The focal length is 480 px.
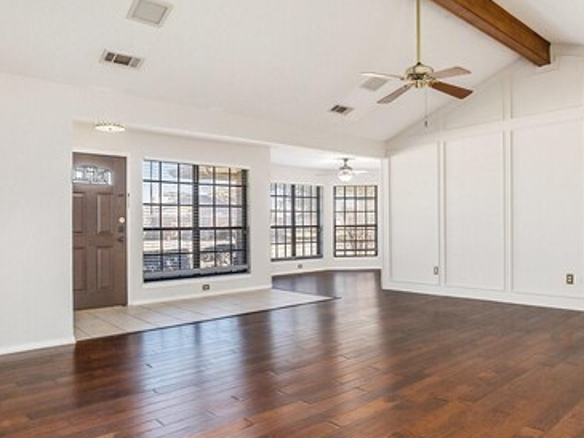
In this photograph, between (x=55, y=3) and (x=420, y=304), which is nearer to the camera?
(x=55, y=3)

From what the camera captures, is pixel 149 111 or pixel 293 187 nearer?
pixel 149 111

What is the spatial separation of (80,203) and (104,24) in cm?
310

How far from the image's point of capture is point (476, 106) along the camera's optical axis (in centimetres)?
658

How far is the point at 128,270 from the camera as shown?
6.87 m

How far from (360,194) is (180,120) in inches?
251

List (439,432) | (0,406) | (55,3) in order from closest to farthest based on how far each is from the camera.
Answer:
(439,432) → (0,406) → (55,3)

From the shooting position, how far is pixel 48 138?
4747mm

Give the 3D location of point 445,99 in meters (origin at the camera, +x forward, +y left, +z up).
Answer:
(6.77, -2.24, 1.72)

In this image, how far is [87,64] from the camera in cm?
459

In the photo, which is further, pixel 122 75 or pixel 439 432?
pixel 122 75

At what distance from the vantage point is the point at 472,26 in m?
4.89

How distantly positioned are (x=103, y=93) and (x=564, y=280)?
5658 millimetres

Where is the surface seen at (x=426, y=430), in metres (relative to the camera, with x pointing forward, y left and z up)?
(2.44, -0.72, -1.12)

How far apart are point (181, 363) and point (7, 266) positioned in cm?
188

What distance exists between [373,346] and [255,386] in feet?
4.48

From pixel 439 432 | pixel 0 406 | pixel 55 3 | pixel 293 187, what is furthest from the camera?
pixel 293 187

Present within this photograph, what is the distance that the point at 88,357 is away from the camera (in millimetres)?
4248

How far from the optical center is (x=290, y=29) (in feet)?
15.1

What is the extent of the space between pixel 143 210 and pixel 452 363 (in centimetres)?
503

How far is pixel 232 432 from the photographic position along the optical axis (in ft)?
8.40

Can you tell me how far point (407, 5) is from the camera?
180 inches

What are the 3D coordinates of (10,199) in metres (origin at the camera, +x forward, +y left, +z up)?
(4.54, 2.46, 0.17)
